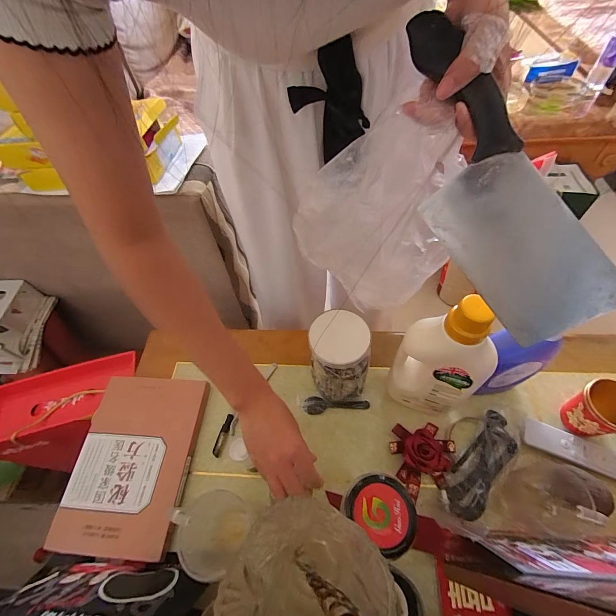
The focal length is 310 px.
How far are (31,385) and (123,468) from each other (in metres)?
0.329

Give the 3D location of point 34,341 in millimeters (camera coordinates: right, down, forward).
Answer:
(-651, 79, 740)

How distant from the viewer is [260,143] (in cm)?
39.0

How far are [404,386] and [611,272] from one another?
0.262m

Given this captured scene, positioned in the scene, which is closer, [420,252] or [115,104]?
[115,104]

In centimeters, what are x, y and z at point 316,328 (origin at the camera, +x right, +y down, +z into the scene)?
(1.1, 2.8, 42.7)

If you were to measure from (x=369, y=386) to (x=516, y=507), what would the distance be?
23.4 cm

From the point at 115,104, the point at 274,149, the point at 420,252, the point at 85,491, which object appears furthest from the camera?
the point at 85,491

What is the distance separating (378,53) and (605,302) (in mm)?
320

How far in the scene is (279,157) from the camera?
0.403 metres

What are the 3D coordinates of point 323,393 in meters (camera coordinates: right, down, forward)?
(0.024, 0.136, 0.498)

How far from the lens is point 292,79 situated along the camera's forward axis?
330 mm

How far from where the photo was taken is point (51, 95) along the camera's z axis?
0.654 ft

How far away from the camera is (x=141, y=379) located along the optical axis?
538 millimetres

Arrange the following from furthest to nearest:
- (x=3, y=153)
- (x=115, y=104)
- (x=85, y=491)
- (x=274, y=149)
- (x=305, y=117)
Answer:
(x=3, y=153), (x=85, y=491), (x=274, y=149), (x=305, y=117), (x=115, y=104)

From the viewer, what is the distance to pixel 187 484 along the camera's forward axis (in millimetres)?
452

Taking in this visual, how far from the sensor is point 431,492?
1.404ft

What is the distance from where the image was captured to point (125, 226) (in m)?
0.270

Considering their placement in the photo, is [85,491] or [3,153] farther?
[3,153]

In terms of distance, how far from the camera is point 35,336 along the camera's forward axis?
0.743 meters

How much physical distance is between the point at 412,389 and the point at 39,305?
34.81 inches

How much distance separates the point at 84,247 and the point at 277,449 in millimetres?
645

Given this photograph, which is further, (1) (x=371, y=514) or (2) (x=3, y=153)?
(2) (x=3, y=153)
